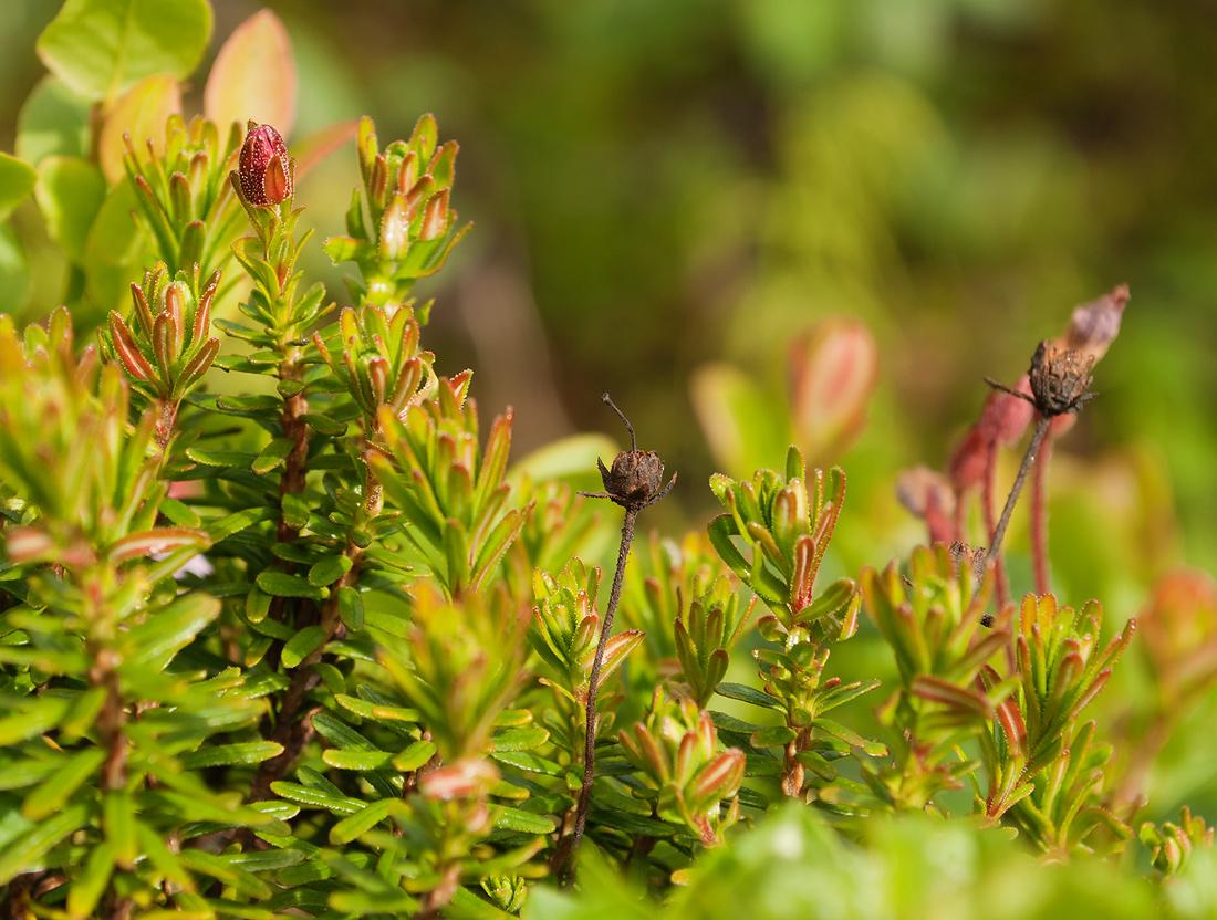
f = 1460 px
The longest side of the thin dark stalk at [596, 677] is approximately 0.9 in.
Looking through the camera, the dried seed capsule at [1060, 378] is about 3.6 in away.
